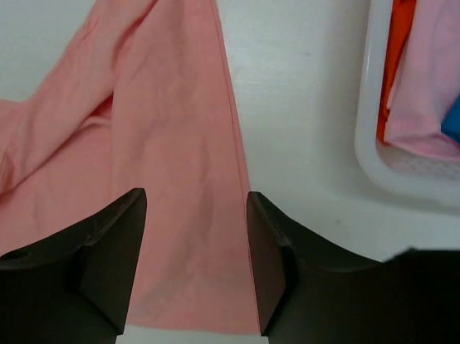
If this image were projected onto a see-through screen, is the cloth near x=434, y=68 on the left or right for viewers behind the screen?
Left
Which half of the photo, left or right, would you crop off to get rid of the part of the cloth near x=434, y=68?
Right
